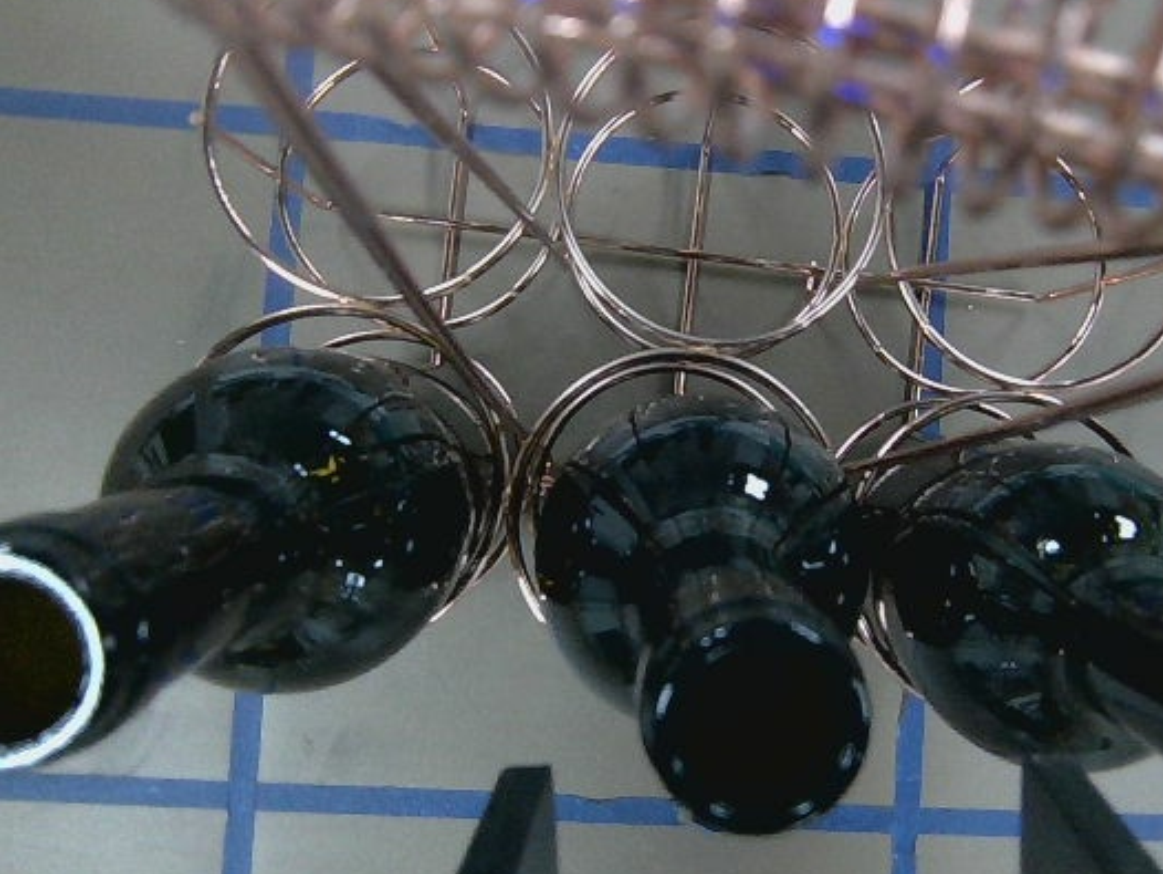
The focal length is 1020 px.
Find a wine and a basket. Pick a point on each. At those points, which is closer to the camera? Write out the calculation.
Wine: pixel (737, 629), depth ≈ 12.0 cm
Basket: pixel (684, 229), depth ≈ 37.6 cm
Depths: 12.0 < 37.6
Answer: wine
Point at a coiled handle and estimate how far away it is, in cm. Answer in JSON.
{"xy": [881, 51], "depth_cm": 6.8}
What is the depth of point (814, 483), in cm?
20.9
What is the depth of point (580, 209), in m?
0.372
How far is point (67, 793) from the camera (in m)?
0.354
